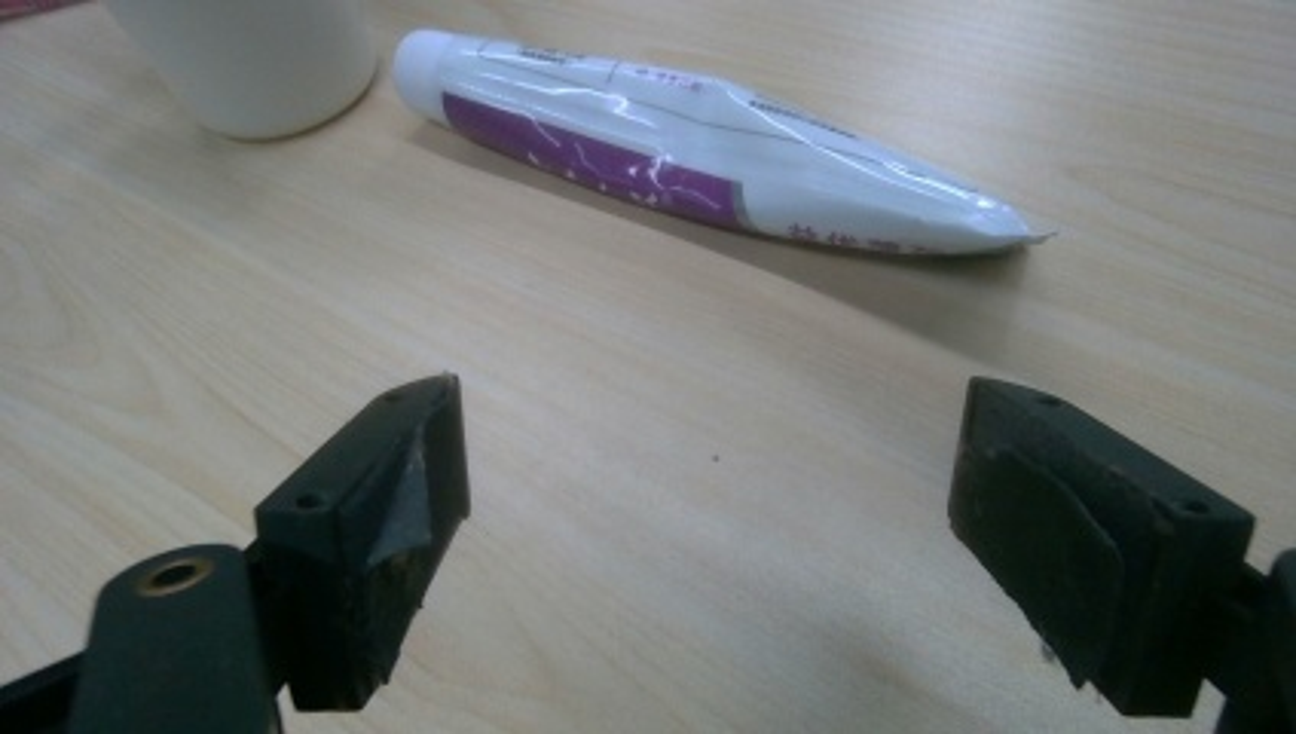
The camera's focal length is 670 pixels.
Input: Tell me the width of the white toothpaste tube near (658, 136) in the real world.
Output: 36 millimeters
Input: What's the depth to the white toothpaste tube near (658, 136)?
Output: 186 millimeters
